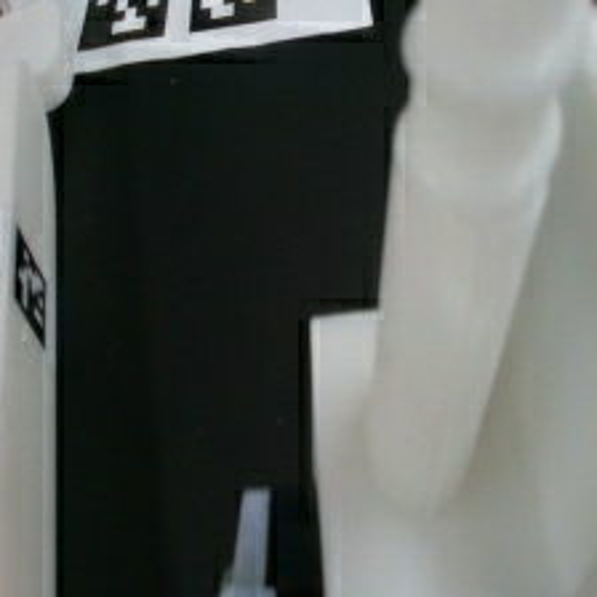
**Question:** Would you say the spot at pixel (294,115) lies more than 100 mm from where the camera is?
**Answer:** Yes.

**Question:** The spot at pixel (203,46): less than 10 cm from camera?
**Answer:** No.

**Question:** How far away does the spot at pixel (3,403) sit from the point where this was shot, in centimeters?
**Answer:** 12.0

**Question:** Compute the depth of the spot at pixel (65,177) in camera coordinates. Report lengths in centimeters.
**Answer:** 19.4

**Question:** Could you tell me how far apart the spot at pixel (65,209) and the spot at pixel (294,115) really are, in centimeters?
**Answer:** 10.5

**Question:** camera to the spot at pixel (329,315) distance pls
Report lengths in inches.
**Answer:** 6.3

